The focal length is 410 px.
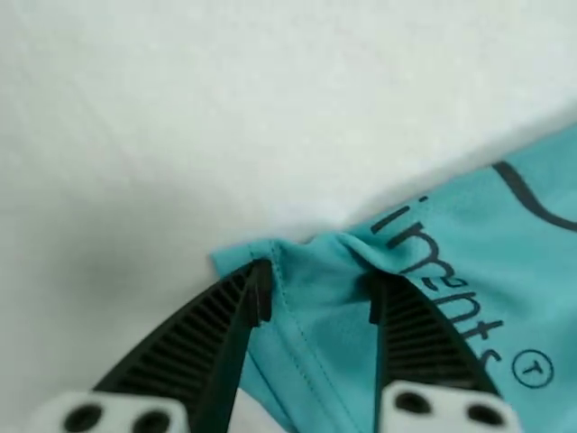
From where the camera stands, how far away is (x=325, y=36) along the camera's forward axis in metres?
0.117

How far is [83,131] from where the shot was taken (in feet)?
0.420

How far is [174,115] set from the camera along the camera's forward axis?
0.412ft

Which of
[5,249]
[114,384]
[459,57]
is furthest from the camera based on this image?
[5,249]

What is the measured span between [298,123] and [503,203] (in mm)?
66

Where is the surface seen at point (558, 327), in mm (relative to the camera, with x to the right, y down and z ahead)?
(85, 35, 128)

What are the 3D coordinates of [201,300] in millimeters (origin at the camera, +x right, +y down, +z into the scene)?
(-23, 22, 109)

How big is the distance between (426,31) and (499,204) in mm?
55

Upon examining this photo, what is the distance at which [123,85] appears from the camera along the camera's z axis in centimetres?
12.3

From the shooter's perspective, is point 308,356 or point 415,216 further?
point 308,356

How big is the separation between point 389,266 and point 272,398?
6.9cm

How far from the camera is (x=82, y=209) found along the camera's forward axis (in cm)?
13.8

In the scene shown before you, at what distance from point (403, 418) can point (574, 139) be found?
0.096 m

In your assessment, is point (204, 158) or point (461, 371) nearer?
point (461, 371)

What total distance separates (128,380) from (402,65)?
10.8cm

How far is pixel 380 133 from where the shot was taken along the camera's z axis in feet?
0.415

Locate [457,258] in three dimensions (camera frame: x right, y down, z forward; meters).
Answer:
(0.052, 0.013, 0.125)

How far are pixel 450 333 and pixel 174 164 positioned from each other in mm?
94

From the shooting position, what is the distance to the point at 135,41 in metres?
0.119

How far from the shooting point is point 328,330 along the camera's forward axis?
143 mm

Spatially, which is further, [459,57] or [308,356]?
[308,356]

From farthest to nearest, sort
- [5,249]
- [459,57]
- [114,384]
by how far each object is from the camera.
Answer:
1. [5,249]
2. [459,57]
3. [114,384]

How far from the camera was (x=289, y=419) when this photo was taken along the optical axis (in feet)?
0.501
